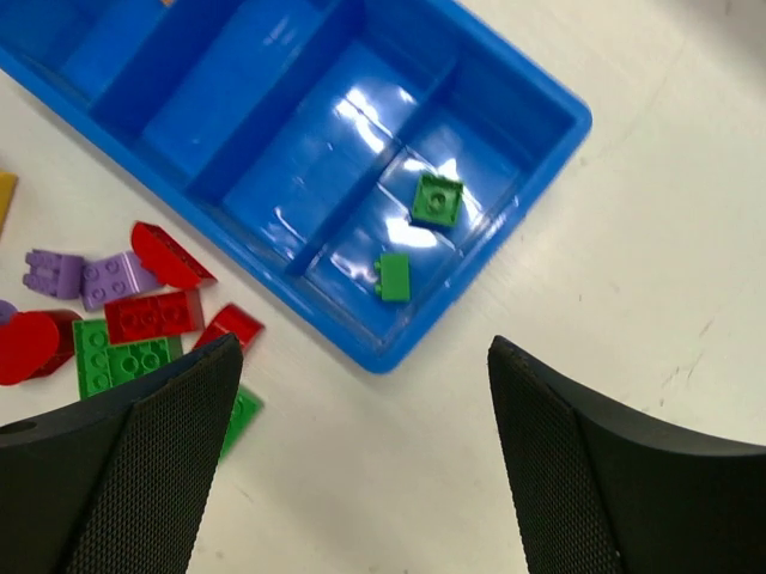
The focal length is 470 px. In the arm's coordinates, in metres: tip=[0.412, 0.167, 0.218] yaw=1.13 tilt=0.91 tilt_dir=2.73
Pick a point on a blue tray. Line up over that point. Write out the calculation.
Blue tray: pixel (285, 122)
Spot straight below the gripper: (383, 321)
Gap right in the image ≈ -0.074 m
Gap up in the image ≈ 0.148 m
Image right, in the arm's axes = (cos(yaw), sin(yaw)) = (cos(1.13), sin(1.13)) = (0.427, 0.904)
Image up, in the arm's axes = (-sin(yaw), cos(yaw)) = (-0.904, 0.427)
Move = gap right × image right + gap up × image up = -0.074 × (0.427, 0.904) + 0.148 × (-0.904, 0.427) = (-0.165, -0.004) m
Target = tip + move = (0.412, 0.167) + (-0.165, -0.004) = (0.247, 0.163) m
Distance to move = √((-0.165)² + (-0.004)²) = 0.165 m
Lined up to begin with (within 0.02 m)? 0.165 ≥ 0.02, so no
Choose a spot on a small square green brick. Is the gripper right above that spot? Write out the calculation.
Small square green brick: pixel (248, 405)
Spot straight below the gripper: (383, 321)
Gap right in the image ≈ -0.101 m
Gap up in the image ≈ -0.065 m
Image right, in the arm's axes = (cos(yaw), sin(yaw)) = (cos(1.13), sin(1.13)) = (0.427, 0.904)
Image up, in the arm's axes = (-sin(yaw), cos(yaw)) = (-0.904, 0.427)
Move = gap right × image right + gap up × image up = -0.101 × (0.427, 0.904) + (-0.065) × (-0.904, 0.427) = (0.016, -0.119) m
Target = tip + move = (0.412, 0.167) + (0.016, -0.119) = (0.428, 0.048) m
Distance to move = √(0.016² + (-0.119)²) = 0.120 m
Lined up (within 0.02 m)? 0.120 ≥ 0.02, so no
